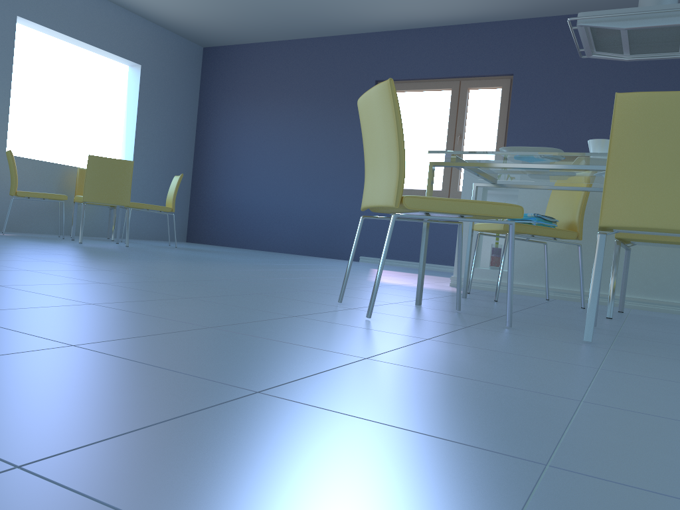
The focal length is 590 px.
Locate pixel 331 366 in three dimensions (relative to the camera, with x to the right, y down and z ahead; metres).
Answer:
(-0.01, 0.20, 1.03)

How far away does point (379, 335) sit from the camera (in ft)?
4.73

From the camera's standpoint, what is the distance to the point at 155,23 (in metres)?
6.79

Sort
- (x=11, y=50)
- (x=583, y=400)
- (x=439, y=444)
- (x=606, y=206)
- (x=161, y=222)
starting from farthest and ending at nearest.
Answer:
(x=161, y=222), (x=11, y=50), (x=606, y=206), (x=583, y=400), (x=439, y=444)

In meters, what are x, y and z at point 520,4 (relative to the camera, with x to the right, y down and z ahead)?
(1.64, -2.27, 5.35)

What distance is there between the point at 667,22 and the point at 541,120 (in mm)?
2398

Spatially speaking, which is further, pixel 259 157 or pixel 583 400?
pixel 259 157

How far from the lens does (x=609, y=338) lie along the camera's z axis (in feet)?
5.94

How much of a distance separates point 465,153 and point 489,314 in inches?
23.7

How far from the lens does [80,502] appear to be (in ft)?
1.51

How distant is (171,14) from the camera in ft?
21.2

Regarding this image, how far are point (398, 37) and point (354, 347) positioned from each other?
18.5ft

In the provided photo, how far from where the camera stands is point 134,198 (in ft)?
22.2

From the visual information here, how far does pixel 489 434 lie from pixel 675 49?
3.70 m

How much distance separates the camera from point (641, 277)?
10.4 ft

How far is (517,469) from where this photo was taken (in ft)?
2.04

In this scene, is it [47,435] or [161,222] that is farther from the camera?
[161,222]

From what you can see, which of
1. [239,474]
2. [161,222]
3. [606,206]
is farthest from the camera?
[161,222]

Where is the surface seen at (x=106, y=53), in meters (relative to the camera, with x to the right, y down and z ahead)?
(-2.51, -2.17, 6.33)

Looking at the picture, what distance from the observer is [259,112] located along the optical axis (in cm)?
709

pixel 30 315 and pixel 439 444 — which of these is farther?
pixel 30 315

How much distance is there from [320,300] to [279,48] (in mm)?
5557

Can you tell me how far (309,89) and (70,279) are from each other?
519 centimetres
